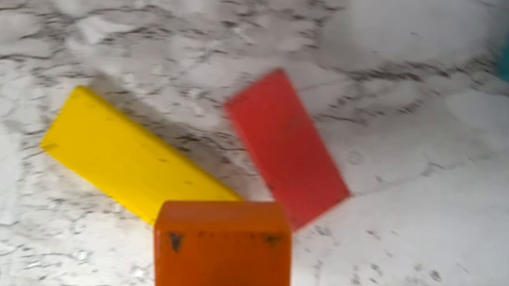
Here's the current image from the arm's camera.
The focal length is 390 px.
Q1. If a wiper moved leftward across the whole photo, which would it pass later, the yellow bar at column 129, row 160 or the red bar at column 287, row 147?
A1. the yellow bar

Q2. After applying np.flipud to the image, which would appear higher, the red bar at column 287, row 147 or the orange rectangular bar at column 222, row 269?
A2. the orange rectangular bar

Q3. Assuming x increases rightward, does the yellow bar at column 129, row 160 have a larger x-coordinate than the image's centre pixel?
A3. no

